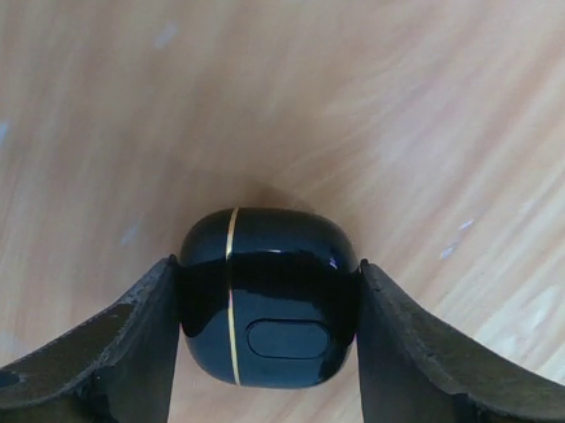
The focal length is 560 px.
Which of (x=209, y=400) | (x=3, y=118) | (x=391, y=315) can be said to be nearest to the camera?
(x=391, y=315)

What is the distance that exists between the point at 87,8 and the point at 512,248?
4.93 inches

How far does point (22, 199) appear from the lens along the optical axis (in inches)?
5.62

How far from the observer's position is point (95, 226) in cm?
14.8

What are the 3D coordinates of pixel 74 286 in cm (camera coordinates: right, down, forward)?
(-5.8, 2.1, 15.7)

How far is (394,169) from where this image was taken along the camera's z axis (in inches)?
5.65

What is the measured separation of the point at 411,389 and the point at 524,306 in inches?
3.71

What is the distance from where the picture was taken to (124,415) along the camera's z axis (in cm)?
8.2

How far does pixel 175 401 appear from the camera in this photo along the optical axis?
7.14 inches

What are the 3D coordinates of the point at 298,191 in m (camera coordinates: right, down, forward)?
(0.004, -0.005, 0.145)

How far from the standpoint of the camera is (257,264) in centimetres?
13.0

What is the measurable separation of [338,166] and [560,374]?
10.8 cm

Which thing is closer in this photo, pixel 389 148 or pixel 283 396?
pixel 389 148

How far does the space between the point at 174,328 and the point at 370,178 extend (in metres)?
0.061

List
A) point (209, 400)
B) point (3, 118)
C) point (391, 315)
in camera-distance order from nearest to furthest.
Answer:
point (391, 315) → point (3, 118) → point (209, 400)

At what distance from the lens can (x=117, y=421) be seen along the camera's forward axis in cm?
7.9

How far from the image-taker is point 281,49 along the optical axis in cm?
12.7

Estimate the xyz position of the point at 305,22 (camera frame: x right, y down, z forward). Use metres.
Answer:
(0.005, -0.042, 0.124)

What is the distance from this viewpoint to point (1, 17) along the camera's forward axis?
12.1 centimetres

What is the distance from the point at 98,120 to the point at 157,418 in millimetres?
70

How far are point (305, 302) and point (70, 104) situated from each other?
72mm

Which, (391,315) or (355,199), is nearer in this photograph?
(391,315)
